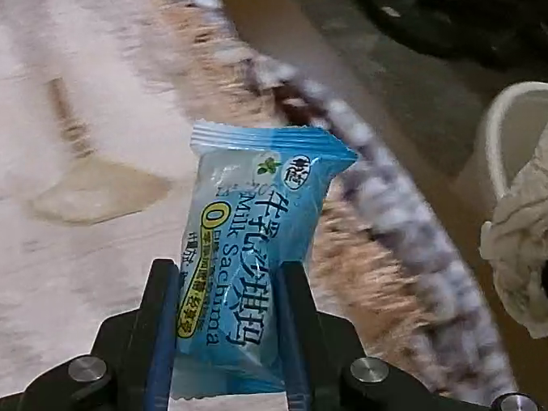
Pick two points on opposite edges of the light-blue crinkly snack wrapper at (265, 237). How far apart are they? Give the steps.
Actual size ≈ 6.9 cm
Opposite edges: (252, 392), (275, 128)
Apparent size = √((275 − 252)² + (392 − 128)²) = 265 px
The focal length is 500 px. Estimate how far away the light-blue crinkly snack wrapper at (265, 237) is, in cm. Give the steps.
Depth = focal length × actual size / apparent size = 500 × 6.9 / 265 = 13.0 cm
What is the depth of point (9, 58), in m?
0.295
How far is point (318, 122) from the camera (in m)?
0.278
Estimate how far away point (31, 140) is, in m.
0.262
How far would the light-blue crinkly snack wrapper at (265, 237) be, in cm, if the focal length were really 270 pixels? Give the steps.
Depth = focal length × actual size / apparent size = 270 × 6.9 / 265 = 7.0 cm
